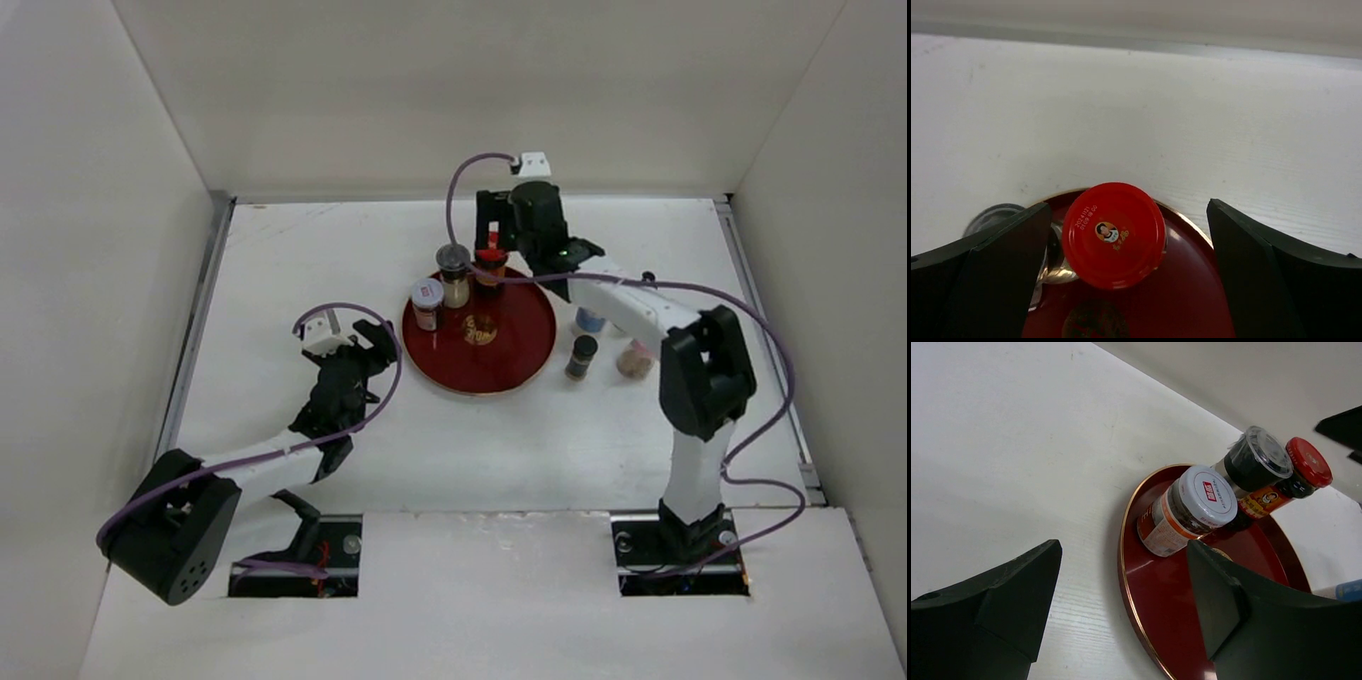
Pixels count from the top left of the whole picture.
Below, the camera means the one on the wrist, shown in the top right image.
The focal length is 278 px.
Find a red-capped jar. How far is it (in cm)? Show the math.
Position in the image: (1113, 234)
Edge pixels: (1114, 182), (1114, 288)
Apparent size = 288 - 182 = 106 px
Real size ~ 6.5 cm
Depth = focal length * real size / apparent size = 278 * 6.5 / 106 = 17.0 cm
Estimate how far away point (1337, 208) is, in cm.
29.2
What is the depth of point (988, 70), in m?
0.392
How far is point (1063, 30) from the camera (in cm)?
39.7
